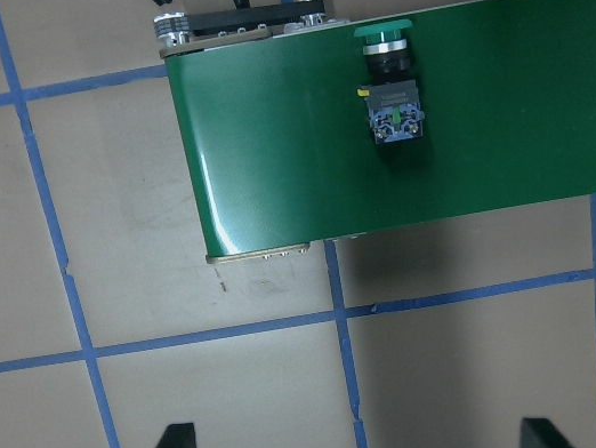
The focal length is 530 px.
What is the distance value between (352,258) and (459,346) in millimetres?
134

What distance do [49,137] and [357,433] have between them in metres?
0.393

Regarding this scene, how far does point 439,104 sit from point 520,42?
70mm

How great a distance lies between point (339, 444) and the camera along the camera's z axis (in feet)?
1.690

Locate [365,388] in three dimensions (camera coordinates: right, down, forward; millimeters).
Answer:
(65, 158, 503)

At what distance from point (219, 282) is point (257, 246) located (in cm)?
10.0

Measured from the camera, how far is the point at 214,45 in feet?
1.236

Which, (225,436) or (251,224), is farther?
(225,436)

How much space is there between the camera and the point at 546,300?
1.584 feet

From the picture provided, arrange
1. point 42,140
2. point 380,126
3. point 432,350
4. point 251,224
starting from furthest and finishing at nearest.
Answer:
point 432,350
point 42,140
point 251,224
point 380,126

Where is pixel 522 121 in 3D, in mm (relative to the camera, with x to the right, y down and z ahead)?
(163, -74, 384)

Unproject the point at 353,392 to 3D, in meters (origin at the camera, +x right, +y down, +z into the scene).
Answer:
(0.053, 0.162, 0.504)

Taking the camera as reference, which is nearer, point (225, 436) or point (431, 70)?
point (431, 70)

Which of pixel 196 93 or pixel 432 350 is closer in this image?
pixel 196 93

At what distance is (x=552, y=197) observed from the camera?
393 mm

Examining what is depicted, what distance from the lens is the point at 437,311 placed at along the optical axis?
48.7cm

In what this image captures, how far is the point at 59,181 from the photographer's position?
47.1 centimetres

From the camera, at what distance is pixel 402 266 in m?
0.480

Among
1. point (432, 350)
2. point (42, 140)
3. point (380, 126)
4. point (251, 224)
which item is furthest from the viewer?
point (432, 350)

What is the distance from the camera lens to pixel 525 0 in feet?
1.216

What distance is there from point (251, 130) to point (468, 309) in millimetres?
261

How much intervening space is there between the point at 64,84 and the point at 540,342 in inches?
19.07

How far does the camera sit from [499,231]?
47.1cm
